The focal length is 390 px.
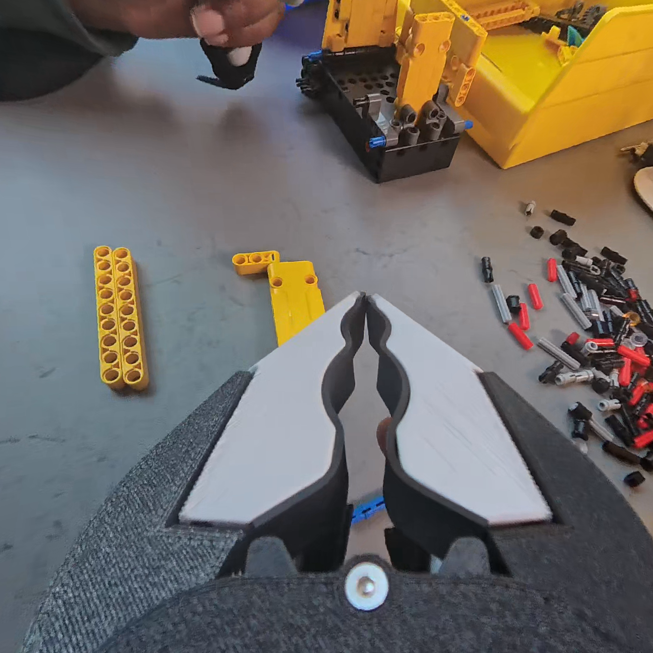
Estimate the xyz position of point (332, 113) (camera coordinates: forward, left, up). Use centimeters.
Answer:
(27.4, -0.8, 14.7)

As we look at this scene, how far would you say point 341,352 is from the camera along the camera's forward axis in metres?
0.102

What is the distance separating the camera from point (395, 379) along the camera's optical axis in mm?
97

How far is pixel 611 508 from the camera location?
5.9cm

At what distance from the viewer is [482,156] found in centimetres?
27.2

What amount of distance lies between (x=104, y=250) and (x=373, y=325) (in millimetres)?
146

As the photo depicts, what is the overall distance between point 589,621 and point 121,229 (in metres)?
0.234

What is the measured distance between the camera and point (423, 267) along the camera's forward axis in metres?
0.218

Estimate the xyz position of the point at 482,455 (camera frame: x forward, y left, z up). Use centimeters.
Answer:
(7.0, -3.0, -2.5)

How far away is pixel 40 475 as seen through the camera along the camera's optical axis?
0.156 metres

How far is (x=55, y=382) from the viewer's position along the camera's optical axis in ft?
0.569

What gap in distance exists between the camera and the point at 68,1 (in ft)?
0.750

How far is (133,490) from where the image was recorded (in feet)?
0.235

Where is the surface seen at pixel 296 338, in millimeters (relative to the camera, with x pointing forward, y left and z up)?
(109, 7, -4)

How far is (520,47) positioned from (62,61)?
36.5 cm
